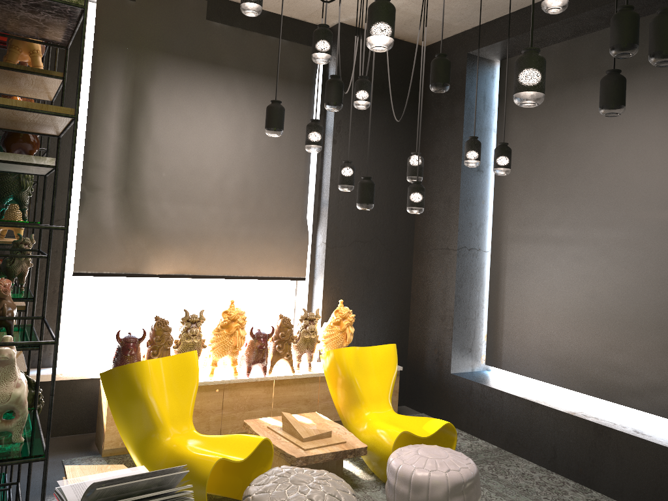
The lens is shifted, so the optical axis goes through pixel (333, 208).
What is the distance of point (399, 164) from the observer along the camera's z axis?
20.4 feet

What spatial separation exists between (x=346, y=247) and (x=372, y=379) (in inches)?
61.0

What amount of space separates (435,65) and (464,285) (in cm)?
286

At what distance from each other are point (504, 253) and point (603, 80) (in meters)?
3.03

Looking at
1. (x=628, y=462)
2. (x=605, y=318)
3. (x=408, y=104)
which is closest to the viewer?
(x=628, y=462)

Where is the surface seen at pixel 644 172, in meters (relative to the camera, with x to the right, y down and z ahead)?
(2.46, -0.29, 4.58)

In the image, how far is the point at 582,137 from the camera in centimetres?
509

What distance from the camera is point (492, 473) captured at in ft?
14.6

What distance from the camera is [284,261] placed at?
574 cm

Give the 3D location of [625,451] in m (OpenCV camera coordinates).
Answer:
(2.06, 1.72, 4.09)

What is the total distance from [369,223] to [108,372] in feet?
10.0

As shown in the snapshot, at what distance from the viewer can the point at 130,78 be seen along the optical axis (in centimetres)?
502

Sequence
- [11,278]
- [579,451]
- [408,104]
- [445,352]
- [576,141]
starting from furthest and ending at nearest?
1. [408,104]
2. [445,352]
3. [576,141]
4. [579,451]
5. [11,278]

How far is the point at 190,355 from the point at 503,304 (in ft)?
10.4

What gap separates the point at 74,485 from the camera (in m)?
2.42

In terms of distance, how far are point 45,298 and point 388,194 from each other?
4.37 meters

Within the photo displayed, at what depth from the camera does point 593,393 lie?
4796 millimetres

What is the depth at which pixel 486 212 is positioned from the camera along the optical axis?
19.5ft

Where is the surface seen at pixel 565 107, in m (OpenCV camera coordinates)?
(2.12, -0.92, 5.26)

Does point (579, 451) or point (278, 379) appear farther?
point (278, 379)

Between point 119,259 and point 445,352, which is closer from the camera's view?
point 119,259

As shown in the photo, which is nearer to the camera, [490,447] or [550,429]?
[550,429]

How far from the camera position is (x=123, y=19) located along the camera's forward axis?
16.4 ft
